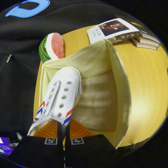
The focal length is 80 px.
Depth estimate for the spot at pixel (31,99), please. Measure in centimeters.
The spot at pixel (31,99) is at a depth of 73.4 cm.
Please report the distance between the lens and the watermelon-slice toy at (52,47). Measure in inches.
The distance from the camera to the watermelon-slice toy at (52,47) is 12.0 in.
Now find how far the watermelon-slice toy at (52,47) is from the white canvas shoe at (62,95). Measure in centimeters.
The watermelon-slice toy at (52,47) lies at a distance from the white canvas shoe at (62,95) of about 30.6 cm.
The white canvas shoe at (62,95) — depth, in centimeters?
The estimated depth of the white canvas shoe at (62,95) from the camera is 12.9 cm.
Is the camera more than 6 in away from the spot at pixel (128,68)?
Yes
